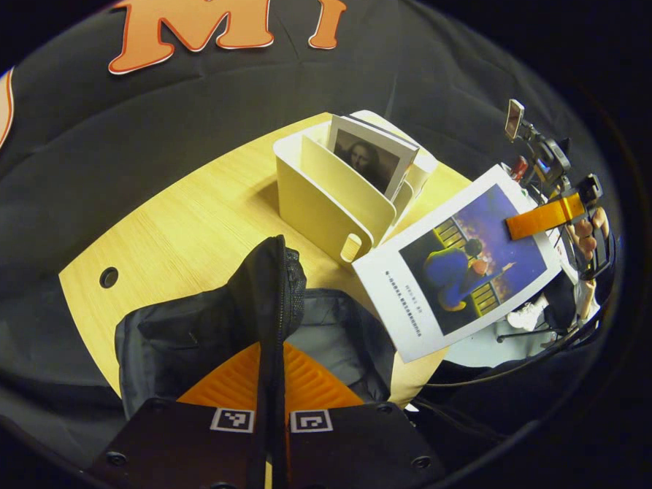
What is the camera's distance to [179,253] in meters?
0.410

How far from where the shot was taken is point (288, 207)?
0.449 metres

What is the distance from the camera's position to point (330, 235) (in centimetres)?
41.5

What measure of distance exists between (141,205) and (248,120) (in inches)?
15.78

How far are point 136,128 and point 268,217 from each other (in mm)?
368

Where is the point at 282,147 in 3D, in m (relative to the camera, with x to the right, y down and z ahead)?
(-0.067, -0.196, 0.375)

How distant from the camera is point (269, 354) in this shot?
0.107 meters

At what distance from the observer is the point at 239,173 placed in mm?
563

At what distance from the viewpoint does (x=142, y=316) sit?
10.72 inches

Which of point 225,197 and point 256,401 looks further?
point 225,197

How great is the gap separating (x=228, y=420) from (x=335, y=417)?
0.121ft

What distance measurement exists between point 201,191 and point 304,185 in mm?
315

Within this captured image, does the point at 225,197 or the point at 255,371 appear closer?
the point at 255,371

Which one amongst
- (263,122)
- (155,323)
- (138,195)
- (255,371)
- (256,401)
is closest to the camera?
(256,401)

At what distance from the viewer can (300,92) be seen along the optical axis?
614 mm

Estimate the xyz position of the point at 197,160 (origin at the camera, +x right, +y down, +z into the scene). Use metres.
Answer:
(-0.325, -0.263, 0.517)

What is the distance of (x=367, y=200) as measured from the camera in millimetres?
412

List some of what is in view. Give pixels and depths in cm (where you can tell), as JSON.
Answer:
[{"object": "wooden counter", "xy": [182, 229], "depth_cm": 44.2}, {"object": "cream bookshelf", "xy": [320, 201], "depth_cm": 36.1}, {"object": "black schoolbag", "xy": [212, 331]}]
